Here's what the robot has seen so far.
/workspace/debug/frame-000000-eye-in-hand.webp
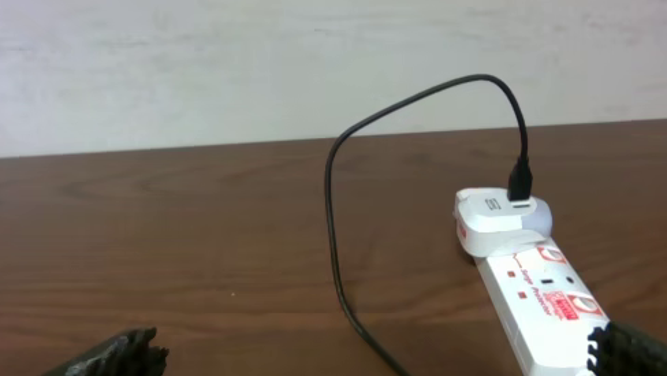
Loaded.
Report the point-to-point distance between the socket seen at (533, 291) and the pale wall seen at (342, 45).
38.6cm.

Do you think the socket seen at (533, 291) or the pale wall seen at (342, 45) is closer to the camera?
The socket.

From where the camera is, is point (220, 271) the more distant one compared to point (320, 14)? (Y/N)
N.

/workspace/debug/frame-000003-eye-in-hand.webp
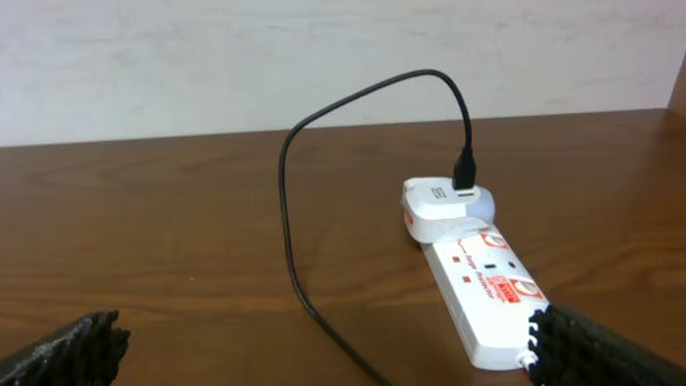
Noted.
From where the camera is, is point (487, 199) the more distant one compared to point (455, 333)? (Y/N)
Y.

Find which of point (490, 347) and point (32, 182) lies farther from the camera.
Point (32, 182).

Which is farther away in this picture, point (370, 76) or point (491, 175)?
Point (370, 76).

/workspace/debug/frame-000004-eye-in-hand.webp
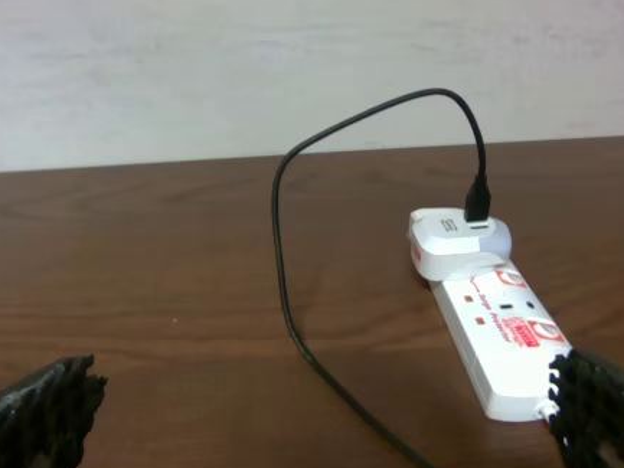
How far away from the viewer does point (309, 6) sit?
51.8cm.

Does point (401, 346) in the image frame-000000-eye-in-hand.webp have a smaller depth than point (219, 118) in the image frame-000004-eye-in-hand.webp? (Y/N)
Y.

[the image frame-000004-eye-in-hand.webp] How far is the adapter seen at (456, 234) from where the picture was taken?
33.3cm.

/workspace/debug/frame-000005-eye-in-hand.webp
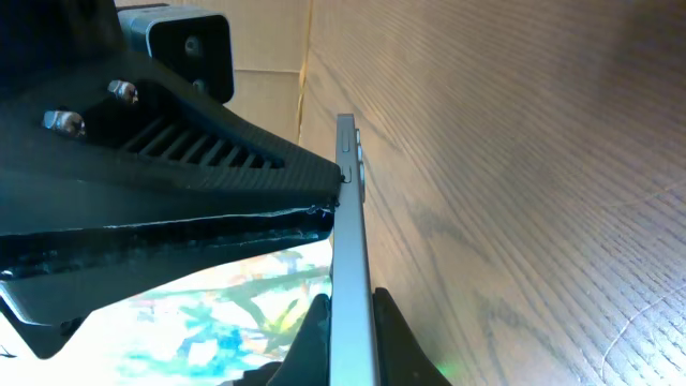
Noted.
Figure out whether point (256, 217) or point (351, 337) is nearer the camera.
Point (351, 337).

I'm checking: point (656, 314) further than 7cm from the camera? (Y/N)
Y.

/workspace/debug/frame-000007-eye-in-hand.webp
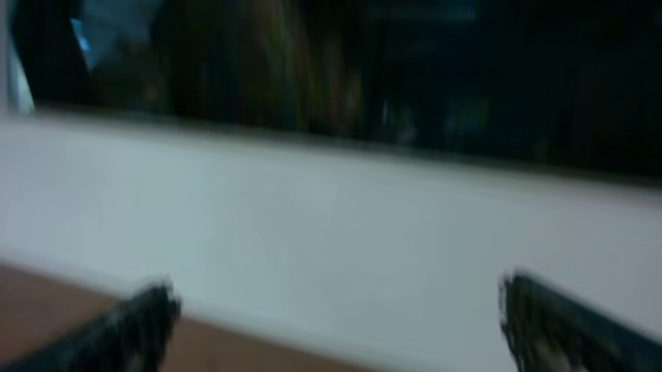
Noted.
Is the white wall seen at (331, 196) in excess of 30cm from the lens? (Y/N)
Y.

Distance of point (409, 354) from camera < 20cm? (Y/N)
N.

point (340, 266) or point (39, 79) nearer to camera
Point (340, 266).

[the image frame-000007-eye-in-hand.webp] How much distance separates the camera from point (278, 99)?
60.5cm.

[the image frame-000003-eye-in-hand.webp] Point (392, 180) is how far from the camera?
47.5cm.

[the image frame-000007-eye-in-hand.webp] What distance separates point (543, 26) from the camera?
48.0cm.

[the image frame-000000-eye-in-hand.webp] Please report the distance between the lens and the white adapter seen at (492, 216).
32.3cm.

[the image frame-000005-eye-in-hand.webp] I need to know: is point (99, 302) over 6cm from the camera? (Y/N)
Y.

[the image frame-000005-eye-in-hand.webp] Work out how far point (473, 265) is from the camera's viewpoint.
25.1cm.

